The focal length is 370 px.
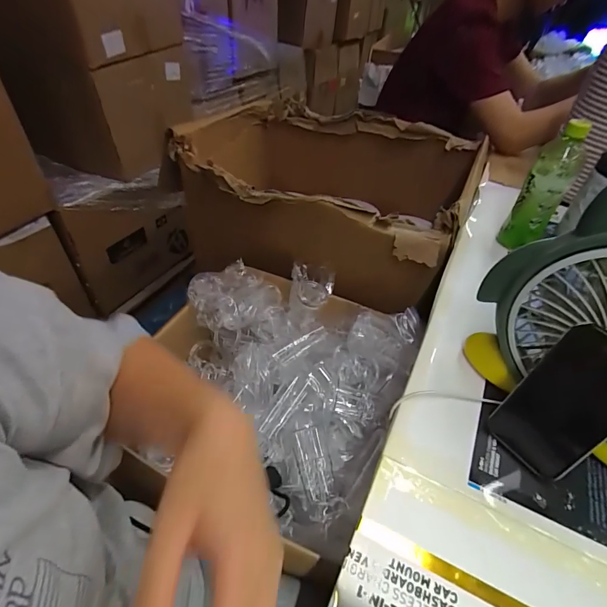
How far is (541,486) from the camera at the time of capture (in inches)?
14.25

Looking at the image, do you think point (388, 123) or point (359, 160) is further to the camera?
point (359, 160)

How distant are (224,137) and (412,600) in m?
0.95

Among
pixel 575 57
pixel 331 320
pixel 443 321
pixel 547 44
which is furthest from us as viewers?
pixel 547 44

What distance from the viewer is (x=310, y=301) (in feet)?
2.21

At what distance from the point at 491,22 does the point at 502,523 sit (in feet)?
3.27

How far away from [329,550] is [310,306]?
0.37 meters

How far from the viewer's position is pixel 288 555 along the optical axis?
1.385 feet

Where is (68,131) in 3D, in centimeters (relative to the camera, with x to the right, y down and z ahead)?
(-73.0, -53.3, 115.4)

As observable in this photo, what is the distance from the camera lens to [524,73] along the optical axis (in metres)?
1.00

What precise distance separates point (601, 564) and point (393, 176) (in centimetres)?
93.0

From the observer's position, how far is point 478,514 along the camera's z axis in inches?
13.48

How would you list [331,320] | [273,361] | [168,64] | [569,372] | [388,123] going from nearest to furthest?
[569,372], [273,361], [331,320], [388,123], [168,64]

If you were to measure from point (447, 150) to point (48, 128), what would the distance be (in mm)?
1199

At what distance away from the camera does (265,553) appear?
0.17 m

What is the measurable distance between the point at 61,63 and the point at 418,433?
1.29m

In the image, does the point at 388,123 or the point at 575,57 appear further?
the point at 575,57

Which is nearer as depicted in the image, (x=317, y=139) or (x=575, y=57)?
(x=317, y=139)

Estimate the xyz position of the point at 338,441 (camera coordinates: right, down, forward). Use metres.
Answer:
(0.055, 0.217, 0.583)

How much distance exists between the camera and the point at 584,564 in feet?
1.04

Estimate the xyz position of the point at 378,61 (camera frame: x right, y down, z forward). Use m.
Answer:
(0.268, -0.862, 1.328)

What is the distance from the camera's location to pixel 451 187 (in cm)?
96.8

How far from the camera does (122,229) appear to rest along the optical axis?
50.34 inches
